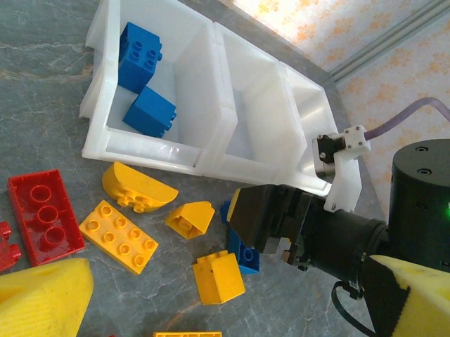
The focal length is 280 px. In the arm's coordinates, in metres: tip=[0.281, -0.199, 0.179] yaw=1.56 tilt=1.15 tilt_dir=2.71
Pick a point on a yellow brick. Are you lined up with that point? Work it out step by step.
Yellow brick: pixel (218, 277)
Where the gripper would land if it went straight down: (79, 303)
Offset right in the image ≈ 0.106 m
Offset up in the image ≈ 0.025 m
Image right, in the arm's axes = (cos(yaw), sin(yaw)) = (cos(1.56), sin(1.56)) = (0.011, 1.000)
Image up, in the arm's axes = (-sin(yaw), cos(yaw)) = (-1.000, 0.011)
Move = offset right * image right + offset up * image up = 0.106 * (0.011, 1.000) + 0.025 * (-1.000, 0.011) = (-0.024, 0.106) m
Target = tip + move = (0.281, -0.199) + (-0.024, 0.106) = (0.257, -0.093) m
Distance to move = sqrt((-0.024)^2 + 0.106^2) = 0.109 m
Lined up (within 0.02 m)? 0.109 >= 0.02, so no
